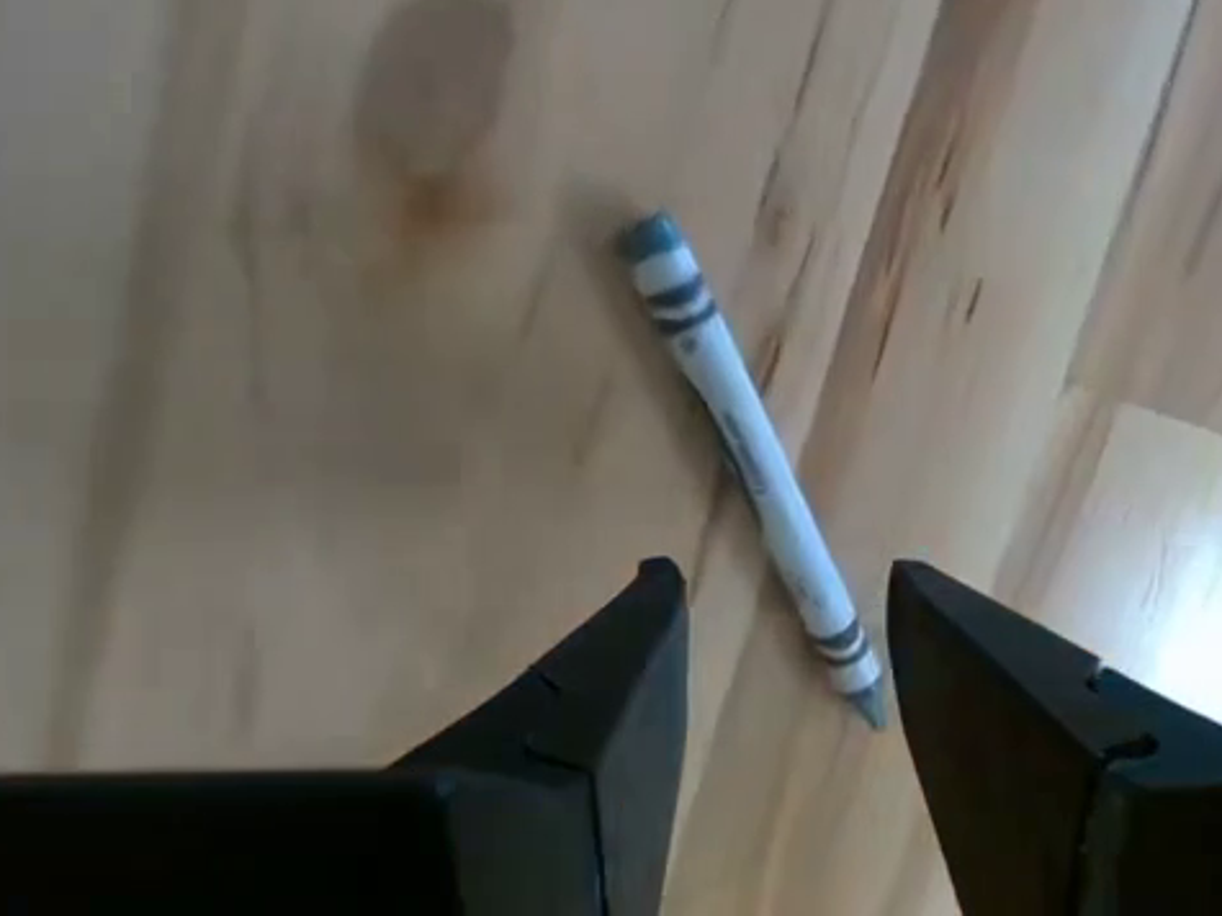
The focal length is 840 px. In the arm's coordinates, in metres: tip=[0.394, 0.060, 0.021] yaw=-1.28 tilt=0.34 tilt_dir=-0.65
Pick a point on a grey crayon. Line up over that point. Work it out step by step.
Grey crayon: at (757, 477)
Where the gripper would land: (743, 543)
Error right in the image ≈ 0.001 m
Error up in the image ≈ 0.011 m
Image right, in the arm's axes = (cos(yaw), sin(yaw)) = (cos(-1.28), sin(-1.28)) = (0.287, -0.958)
Image up, in the arm's axes = (-sin(yaw), cos(yaw)) = (0.958, 0.287)
Move = error right × image right + error up × image up = 0.001 × (0.287, -0.958) + 0.011 × (0.958, 0.287) = (0.011, 0.002) m
Goal = tip + move = (0.394, 0.060) + (0.011, 0.002) = (0.405, 0.062) m
Length of the move = √(0.011² + 0.002²) = 0.011 m
Lined up already (within 0.02 m)? 0.011 < 0.02, so yes
